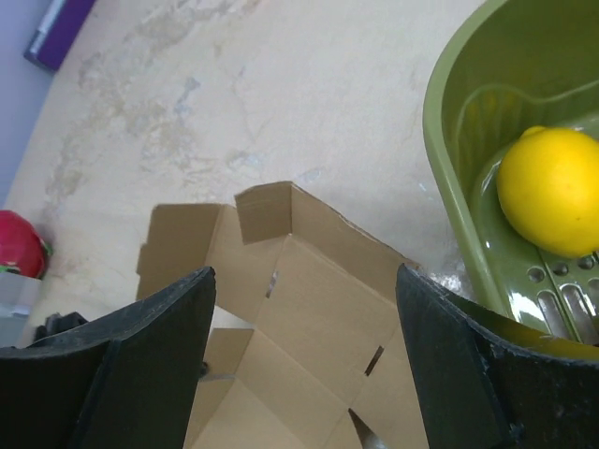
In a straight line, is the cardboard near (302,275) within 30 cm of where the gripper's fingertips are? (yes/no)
Yes.
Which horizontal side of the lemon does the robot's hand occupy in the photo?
Left.
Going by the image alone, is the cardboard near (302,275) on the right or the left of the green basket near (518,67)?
Left.
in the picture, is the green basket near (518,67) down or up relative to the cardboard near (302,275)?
Up.
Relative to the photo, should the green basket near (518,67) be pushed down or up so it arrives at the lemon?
Down.
